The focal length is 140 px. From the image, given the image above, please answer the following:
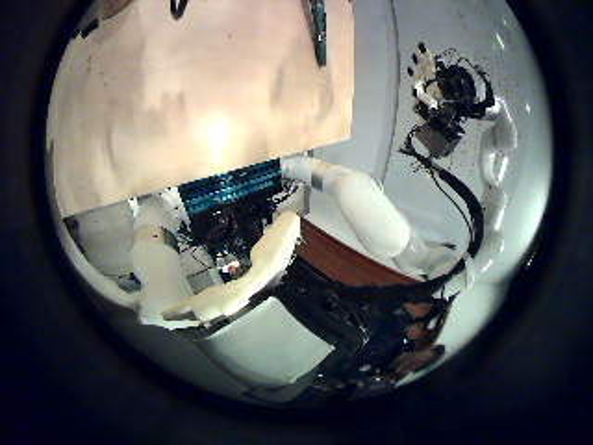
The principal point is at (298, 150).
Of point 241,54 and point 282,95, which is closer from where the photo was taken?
point 241,54

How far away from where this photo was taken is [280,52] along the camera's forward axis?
0.333 metres

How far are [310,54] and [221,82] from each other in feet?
1.012

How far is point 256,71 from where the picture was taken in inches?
11.91

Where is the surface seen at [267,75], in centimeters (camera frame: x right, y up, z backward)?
(-7.9, 19.1, -32.6)

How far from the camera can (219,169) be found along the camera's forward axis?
0.964ft

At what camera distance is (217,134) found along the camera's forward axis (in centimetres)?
27.5

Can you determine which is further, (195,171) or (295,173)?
(295,173)

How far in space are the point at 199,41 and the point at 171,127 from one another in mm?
178

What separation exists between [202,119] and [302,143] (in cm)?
31.5

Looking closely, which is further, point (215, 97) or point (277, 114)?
point (277, 114)

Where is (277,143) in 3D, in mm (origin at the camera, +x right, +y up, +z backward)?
(-62, 19, -399)

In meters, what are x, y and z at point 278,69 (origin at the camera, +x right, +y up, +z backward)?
(-0.053, 0.217, -0.344)

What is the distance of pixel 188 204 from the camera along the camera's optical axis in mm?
278

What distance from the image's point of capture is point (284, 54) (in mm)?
342

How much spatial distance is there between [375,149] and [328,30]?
38.93 inches

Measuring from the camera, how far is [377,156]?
1121mm

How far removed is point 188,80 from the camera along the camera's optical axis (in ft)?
0.670

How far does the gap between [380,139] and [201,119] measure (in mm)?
1215

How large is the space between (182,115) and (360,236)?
1.411 ft

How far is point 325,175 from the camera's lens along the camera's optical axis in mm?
378
